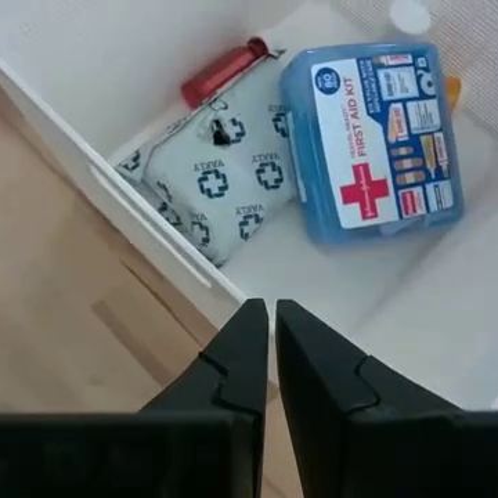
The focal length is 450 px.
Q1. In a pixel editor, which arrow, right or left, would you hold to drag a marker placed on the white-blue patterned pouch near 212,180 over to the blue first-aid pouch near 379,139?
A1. right

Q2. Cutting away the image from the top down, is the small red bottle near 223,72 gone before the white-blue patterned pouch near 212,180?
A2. yes

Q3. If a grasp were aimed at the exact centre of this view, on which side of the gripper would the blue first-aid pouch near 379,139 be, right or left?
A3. right

